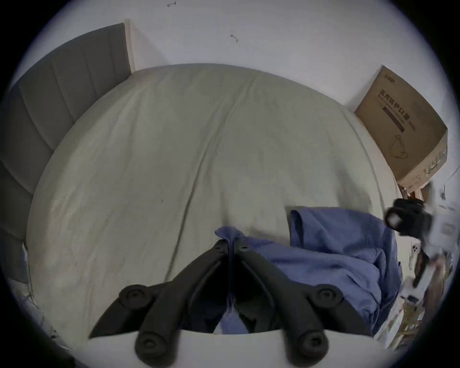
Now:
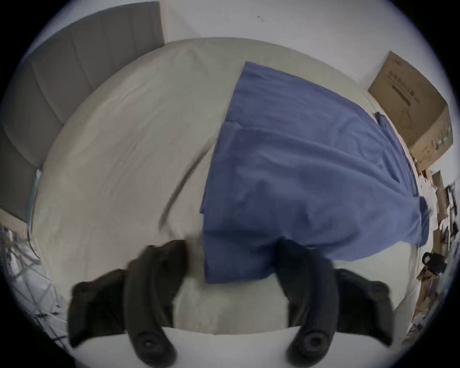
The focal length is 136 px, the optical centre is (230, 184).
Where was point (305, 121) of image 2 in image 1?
hidden
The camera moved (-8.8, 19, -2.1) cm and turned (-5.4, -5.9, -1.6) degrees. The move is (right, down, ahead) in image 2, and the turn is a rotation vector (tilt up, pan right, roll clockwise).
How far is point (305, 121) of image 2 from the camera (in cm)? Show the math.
In image 1: hidden, so can't triangulate
Depth ≈ 15.8 cm
